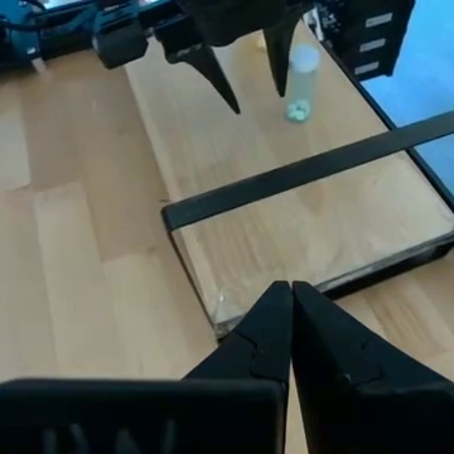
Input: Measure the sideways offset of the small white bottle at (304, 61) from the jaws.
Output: Right 1.1 in
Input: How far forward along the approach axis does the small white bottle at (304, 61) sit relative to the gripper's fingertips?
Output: 9.8 in
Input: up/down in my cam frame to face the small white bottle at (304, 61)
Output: Up
